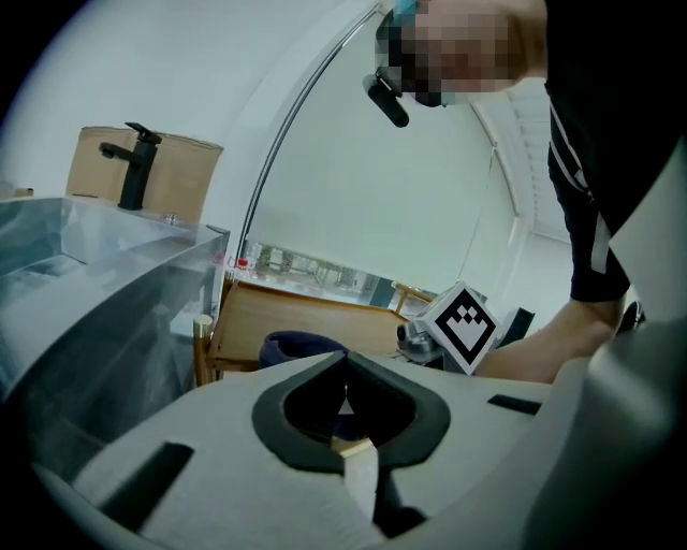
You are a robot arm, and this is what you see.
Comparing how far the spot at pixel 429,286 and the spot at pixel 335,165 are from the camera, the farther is the spot at pixel 429,286.
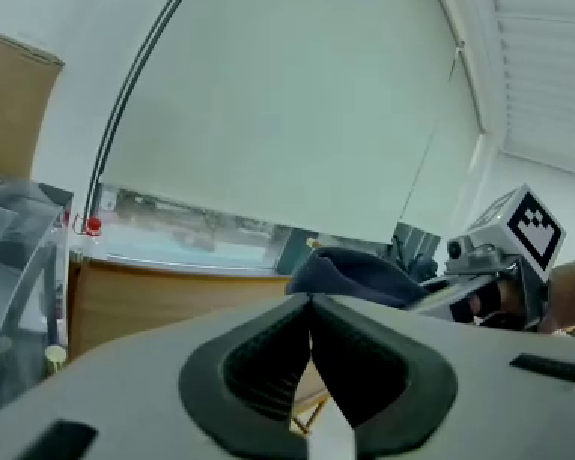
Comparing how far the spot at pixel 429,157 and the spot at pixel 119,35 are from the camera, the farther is the spot at pixel 429,157.
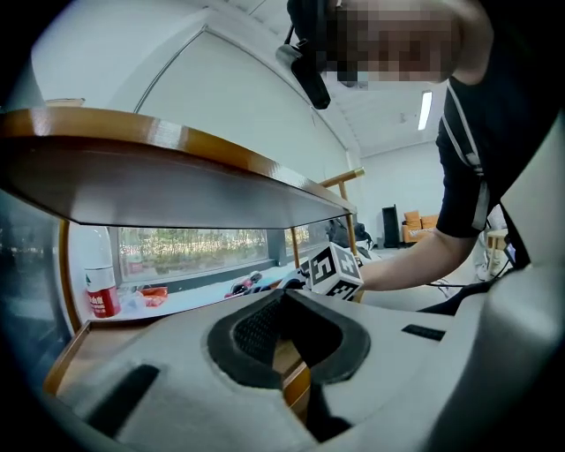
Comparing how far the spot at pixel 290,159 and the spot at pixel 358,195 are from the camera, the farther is the spot at pixel 358,195.
